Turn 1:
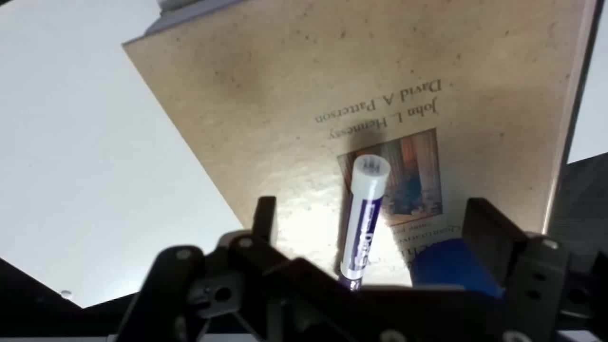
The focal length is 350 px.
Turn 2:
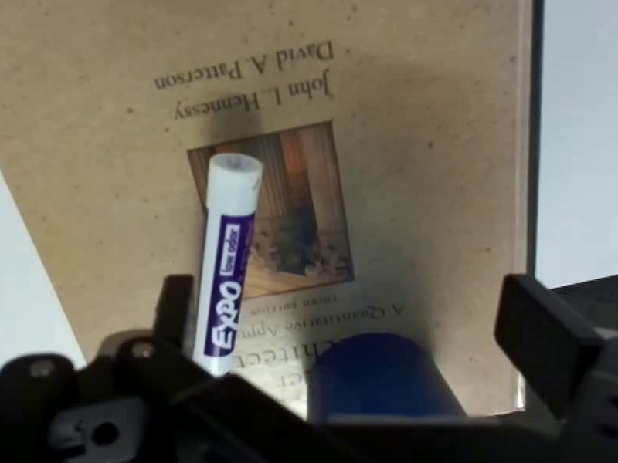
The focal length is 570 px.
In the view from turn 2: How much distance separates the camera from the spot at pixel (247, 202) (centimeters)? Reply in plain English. The z-distance from the camera to the spot at pixel (247, 202) is 19.4 cm.
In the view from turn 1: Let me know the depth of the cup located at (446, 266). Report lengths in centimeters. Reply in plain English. Seen from the camera, the cup located at (446, 266) lies at a depth of 22.4 cm.
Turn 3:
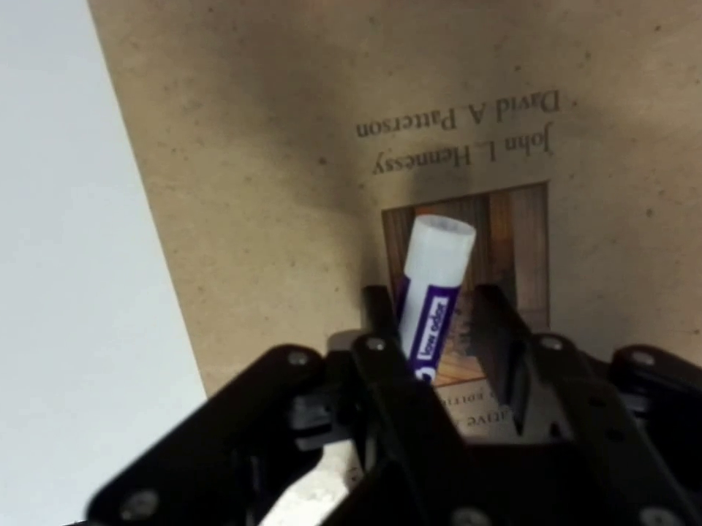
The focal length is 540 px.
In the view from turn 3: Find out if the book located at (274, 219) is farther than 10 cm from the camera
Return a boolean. true
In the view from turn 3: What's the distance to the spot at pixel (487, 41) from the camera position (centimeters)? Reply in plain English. The camera sees the spot at pixel (487, 41) at a depth of 15.2 cm.
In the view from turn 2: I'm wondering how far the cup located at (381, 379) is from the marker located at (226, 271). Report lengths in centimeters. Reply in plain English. The marker located at (226, 271) and the cup located at (381, 379) sit about 7.2 cm from each other.
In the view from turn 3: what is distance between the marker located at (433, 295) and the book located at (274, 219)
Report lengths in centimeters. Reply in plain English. Measured in 3D, the distance from the marker located at (433, 295) to the book located at (274, 219) is 5.3 cm.
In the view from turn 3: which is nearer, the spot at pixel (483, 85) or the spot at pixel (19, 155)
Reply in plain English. Weighing the spot at pixel (483, 85) against the spot at pixel (19, 155) for camera distance, the nearer is the spot at pixel (483, 85).
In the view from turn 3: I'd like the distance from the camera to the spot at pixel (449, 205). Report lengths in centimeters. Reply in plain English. In camera coordinates, the spot at pixel (449, 205) has a depth of 16.8 cm.
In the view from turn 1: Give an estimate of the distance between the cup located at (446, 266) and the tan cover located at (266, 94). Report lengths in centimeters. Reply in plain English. As the crow flies, the cup located at (446, 266) to the tan cover located at (266, 94) is 15.9 cm.
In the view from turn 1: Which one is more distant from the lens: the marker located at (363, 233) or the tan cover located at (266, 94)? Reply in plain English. Between the tan cover located at (266, 94) and the marker located at (363, 233), the one that lies farther from the camera is the marker.
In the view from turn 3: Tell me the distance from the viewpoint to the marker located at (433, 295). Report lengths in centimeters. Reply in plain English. The marker located at (433, 295) has a depth from the camera of 15.9 cm.
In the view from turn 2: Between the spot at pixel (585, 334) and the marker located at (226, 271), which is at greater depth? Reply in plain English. Between the spot at pixel (585, 334) and the marker located at (226, 271), the more distant from the lens is the marker located at (226, 271).
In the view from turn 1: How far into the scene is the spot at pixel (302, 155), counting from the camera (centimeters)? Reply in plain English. The spot at pixel (302, 155) has a depth from the camera of 18.3 cm.
